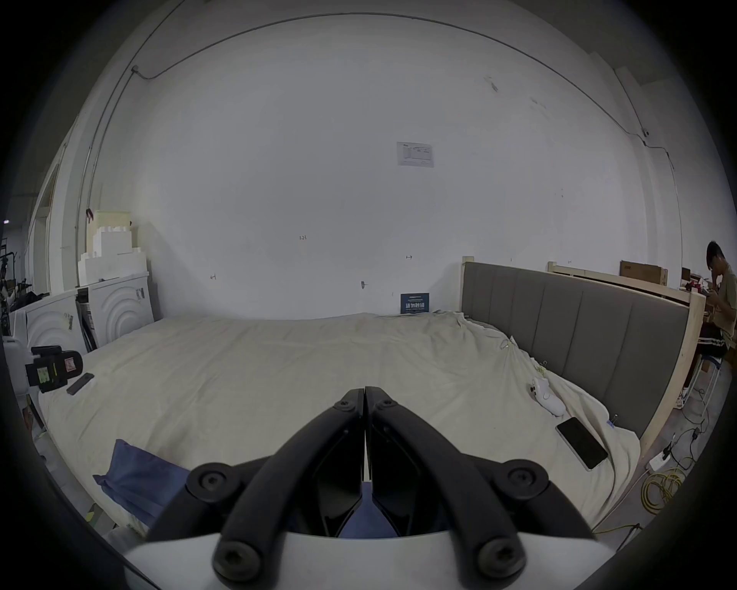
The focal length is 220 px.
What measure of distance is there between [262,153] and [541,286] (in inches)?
61.68

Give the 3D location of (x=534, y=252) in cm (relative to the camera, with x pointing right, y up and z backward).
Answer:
(121.1, 31.9, -127.9)

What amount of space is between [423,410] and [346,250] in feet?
3.147

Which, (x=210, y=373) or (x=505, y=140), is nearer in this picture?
(x=210, y=373)

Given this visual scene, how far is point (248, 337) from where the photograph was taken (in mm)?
898

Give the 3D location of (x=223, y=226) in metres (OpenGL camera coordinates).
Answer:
(-0.917, 0.438, -1.138)

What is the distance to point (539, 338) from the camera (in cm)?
55.8

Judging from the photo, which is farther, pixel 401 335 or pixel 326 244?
pixel 326 244

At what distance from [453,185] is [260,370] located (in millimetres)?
1375

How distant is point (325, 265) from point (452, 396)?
3.171 ft

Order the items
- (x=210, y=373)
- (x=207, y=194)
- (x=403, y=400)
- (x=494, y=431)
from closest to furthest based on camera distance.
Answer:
(x=494, y=431)
(x=403, y=400)
(x=210, y=373)
(x=207, y=194)

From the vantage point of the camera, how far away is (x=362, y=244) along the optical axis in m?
1.215

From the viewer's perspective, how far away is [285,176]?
3.634 ft

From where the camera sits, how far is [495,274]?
0.841 metres

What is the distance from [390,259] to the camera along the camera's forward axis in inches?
48.83

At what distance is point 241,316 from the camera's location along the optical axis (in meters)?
1.250

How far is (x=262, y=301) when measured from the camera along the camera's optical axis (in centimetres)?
124.1

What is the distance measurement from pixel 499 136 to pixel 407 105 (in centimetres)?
68.3

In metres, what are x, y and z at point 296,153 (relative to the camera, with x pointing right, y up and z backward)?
(-0.435, 0.851, -1.082)

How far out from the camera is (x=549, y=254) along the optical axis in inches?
50.77

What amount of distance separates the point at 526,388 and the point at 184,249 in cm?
193.2

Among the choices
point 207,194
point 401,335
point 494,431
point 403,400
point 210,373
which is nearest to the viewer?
point 494,431

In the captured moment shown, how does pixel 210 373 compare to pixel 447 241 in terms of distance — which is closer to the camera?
pixel 210 373
